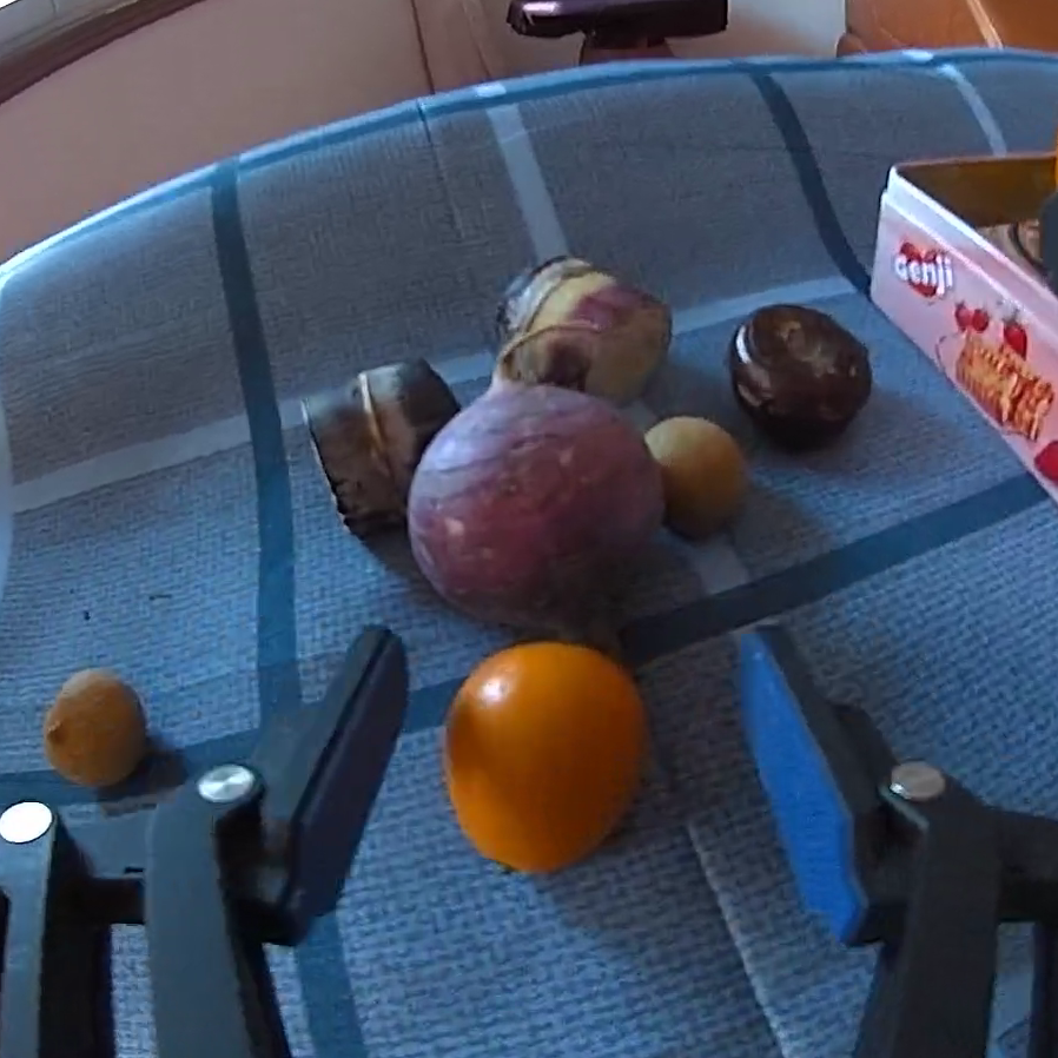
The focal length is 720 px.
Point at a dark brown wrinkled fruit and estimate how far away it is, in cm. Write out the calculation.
Position in the image: (800, 375)
Opposite edges: (743, 321), (847, 425)
Size in pixels = √((847 - 743)² + (425 - 321)²) = 147 px
Real size ≈ 3.9 cm
Distance = focal length × real size / size in pixels = 720 × 3.9 / 147 = 19.1 cm
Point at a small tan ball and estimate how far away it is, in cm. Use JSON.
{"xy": [698, 474], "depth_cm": 16.0}
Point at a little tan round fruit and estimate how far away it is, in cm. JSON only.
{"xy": [96, 727], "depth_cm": 12.5}
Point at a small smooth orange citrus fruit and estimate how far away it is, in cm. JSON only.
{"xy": [547, 758], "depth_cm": 10.6}
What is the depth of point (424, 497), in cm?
13.3
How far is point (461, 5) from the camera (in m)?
1.863
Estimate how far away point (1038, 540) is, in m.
0.155
